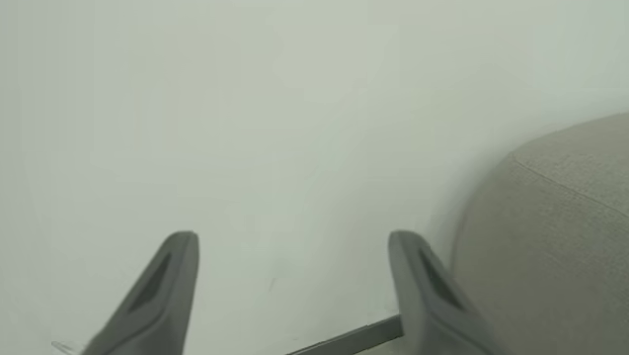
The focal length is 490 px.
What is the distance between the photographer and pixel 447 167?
0.633 meters

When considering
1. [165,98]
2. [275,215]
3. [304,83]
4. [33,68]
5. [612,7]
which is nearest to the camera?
[33,68]

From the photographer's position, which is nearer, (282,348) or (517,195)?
(517,195)

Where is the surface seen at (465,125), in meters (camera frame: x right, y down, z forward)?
(0.191, -0.066, 0.612)

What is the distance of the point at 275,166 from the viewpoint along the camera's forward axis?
20.84 inches

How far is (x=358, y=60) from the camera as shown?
0.514 meters

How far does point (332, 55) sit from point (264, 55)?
0.074 m

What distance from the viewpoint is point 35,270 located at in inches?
18.38

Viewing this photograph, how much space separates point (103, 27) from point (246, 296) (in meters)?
0.348

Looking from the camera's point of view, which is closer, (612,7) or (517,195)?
(517,195)

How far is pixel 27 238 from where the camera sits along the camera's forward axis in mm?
451

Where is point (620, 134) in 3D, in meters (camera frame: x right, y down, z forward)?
(0.344, -0.048, 0.541)

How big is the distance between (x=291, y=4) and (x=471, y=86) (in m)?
0.255

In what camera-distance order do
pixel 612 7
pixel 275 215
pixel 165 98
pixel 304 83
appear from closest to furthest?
pixel 165 98, pixel 304 83, pixel 275 215, pixel 612 7

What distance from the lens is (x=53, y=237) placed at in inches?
18.19

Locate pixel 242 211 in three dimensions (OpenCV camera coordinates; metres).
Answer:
(-0.082, 0.038, 0.537)

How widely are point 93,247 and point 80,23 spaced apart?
0.730 ft

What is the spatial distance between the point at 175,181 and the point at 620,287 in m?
0.436

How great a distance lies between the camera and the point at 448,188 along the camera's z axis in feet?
2.136

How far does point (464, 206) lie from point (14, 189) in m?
0.546

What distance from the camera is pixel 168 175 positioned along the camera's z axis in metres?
0.483

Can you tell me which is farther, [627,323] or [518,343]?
[518,343]

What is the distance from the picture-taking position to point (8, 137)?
0.409 meters
